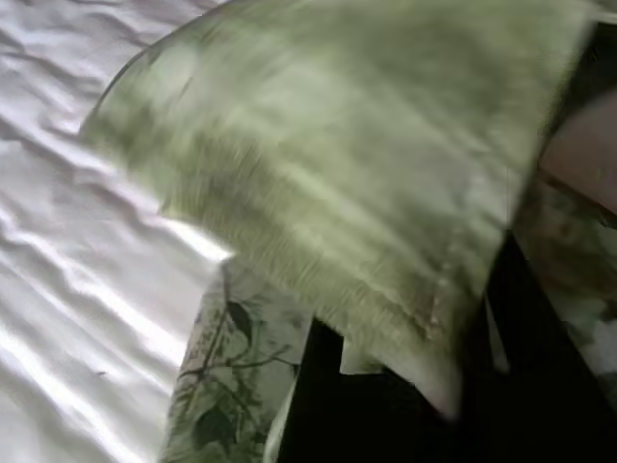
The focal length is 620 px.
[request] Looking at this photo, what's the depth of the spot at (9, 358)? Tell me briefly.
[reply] The camera is separated from the spot at (9, 358) by 15.7 in.
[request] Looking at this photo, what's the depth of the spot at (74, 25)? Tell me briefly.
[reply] The camera is separated from the spot at (74, 25) by 20.8 in.
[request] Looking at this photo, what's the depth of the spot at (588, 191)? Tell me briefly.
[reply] The camera is separated from the spot at (588, 191) by 17.5 in.
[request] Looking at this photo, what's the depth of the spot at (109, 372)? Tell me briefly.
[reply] The camera is separated from the spot at (109, 372) by 15.4 in.
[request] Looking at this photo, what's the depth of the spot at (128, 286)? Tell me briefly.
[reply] The camera is separated from the spot at (128, 286) by 16.4 in.
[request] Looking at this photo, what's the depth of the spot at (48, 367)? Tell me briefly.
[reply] The camera is separated from the spot at (48, 367) by 15.6 in.
